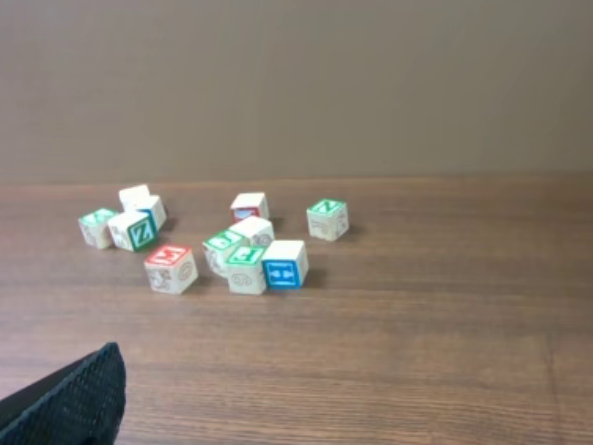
Prompt: If I put my fingers on the right side of the pale cube at column 244, row 263, from the camera's view, are they between the pale cube at column 244, row 263 and the blue-faced cube at column 132, row 228?
Response: no

Prompt: An arrow drawn on the photo from the horse cube at column 287, row 263 to the blue-faced cube at column 132, row 228 points which way horizontally, right or left?
Response: left

